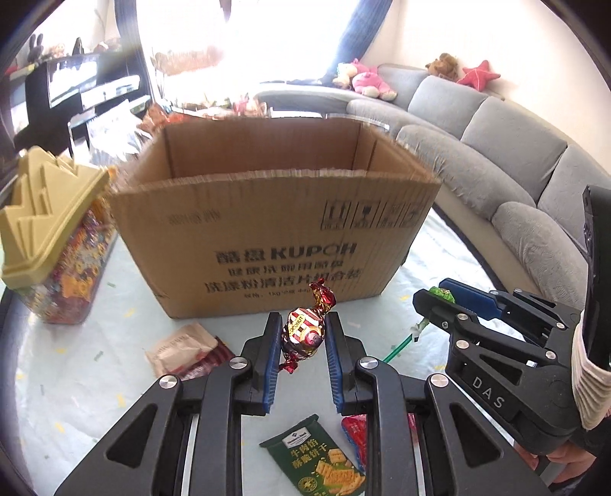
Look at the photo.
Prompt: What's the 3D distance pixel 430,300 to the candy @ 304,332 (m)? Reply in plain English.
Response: Taking depth into account, pixel 430,300 and the candy @ 304,332 are 0.09 m apart.

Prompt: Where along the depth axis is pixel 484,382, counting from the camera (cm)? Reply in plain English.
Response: Pixel 484,382 sits 7 cm from the camera.

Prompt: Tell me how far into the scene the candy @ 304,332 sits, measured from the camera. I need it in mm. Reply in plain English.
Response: Measured from the camera, the candy @ 304,332 is 108 mm away.

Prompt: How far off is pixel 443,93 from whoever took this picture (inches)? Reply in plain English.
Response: The camera sees pixel 443,93 at a depth of 48 in.

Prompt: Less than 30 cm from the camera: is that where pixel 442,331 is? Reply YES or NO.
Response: YES

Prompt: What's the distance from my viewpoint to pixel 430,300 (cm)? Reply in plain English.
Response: In this image, the depth of pixel 430,300 is roughly 14 cm.

